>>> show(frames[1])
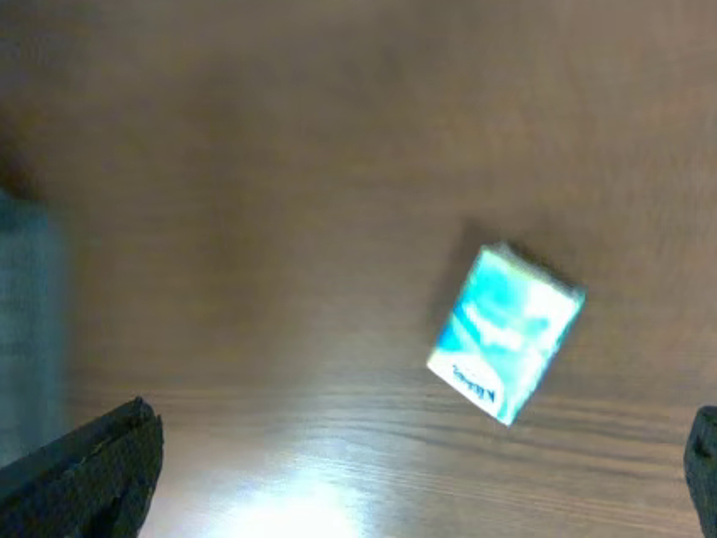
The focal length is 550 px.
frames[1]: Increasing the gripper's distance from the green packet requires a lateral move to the left.
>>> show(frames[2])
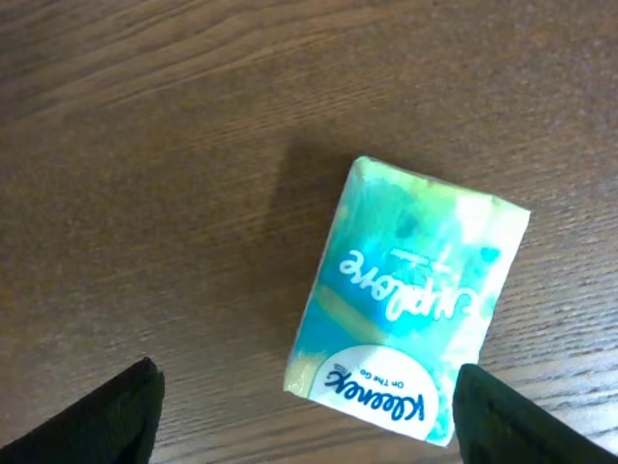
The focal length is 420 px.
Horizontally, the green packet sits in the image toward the right.
